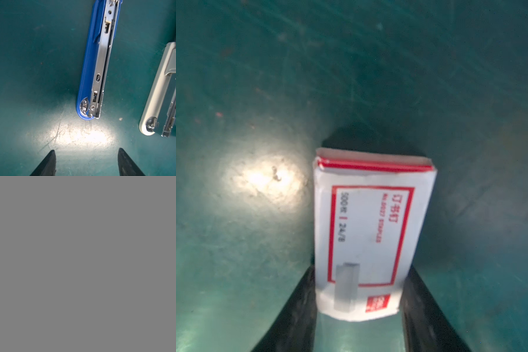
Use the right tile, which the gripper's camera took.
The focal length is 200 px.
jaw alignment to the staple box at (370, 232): Right 7 mm; up 34 mm
